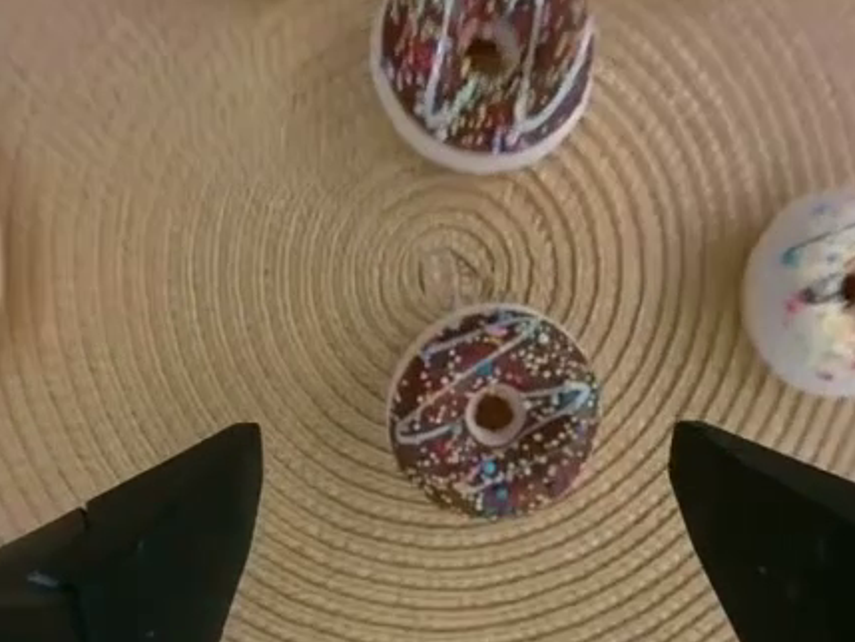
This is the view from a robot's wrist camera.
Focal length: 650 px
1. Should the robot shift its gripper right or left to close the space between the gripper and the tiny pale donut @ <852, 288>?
right
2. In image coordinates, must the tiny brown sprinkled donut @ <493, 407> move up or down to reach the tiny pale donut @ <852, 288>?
up
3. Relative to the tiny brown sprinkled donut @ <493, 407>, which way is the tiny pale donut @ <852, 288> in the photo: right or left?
right
